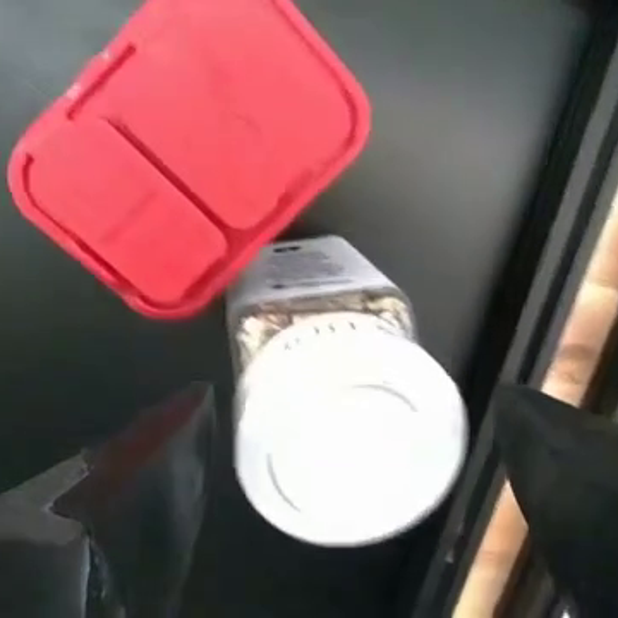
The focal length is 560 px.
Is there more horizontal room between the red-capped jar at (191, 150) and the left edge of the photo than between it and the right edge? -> No.
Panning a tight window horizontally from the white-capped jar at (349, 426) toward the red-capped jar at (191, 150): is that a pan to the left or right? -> Left.
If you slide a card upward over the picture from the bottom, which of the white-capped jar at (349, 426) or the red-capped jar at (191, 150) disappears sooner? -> The white-capped jar.
